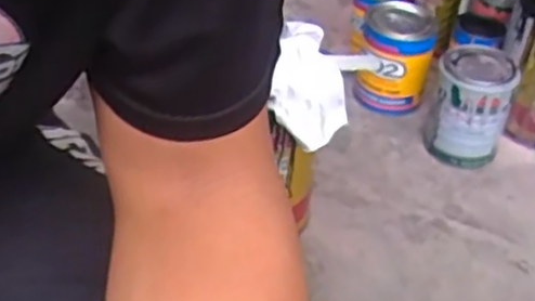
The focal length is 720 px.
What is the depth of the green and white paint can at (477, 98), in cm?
96.2
